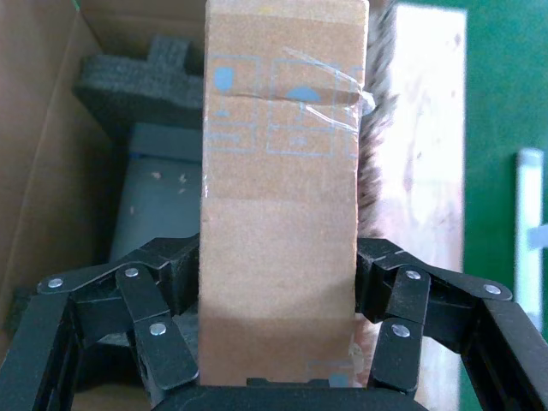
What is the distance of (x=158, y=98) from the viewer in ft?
1.292

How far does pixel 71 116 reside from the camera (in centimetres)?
40.5

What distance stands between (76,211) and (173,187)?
120 millimetres

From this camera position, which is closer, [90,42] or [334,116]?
[334,116]

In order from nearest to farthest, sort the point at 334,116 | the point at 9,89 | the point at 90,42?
the point at 334,116 → the point at 9,89 → the point at 90,42

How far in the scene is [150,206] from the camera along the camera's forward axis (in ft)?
1.514

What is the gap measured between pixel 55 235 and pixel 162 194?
0.428 ft

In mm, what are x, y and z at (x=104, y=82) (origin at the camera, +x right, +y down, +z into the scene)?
(-183, -133, 392)

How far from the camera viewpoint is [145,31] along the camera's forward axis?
1.365 feet

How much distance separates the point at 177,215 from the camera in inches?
18.15

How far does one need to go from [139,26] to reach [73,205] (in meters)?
0.220

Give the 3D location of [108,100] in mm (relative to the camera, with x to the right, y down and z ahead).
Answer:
(-188, -119, 412)

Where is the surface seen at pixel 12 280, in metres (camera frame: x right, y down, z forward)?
(-0.253, 0.073, 0.341)

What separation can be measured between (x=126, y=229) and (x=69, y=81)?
0.182m

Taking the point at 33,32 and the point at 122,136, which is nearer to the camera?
the point at 33,32

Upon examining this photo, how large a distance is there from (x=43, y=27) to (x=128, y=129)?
0.153 metres

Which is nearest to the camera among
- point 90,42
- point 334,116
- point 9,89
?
point 334,116

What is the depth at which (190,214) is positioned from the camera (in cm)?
46.1

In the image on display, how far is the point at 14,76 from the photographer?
0.312 meters

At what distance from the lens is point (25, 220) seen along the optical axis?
350mm

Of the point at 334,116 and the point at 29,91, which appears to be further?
the point at 29,91

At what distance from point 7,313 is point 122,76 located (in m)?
0.267

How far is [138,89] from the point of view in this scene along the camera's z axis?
0.392 metres
